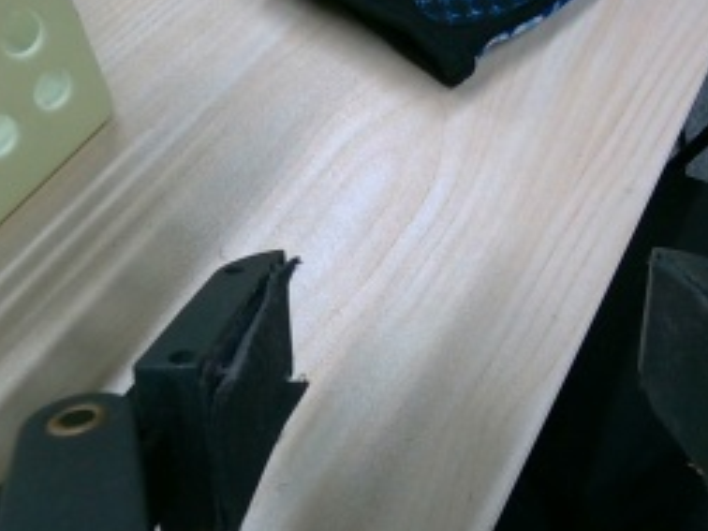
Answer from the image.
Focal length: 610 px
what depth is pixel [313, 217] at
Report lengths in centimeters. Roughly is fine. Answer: Approximately 15 centimetres
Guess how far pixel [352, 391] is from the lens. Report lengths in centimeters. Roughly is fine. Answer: Approximately 13 centimetres
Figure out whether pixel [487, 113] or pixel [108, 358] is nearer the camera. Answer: Pixel [108, 358]
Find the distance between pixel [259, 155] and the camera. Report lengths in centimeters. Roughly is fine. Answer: Approximately 16 centimetres
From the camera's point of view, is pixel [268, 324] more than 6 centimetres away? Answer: Yes
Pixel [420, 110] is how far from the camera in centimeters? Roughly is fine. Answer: Approximately 16 centimetres
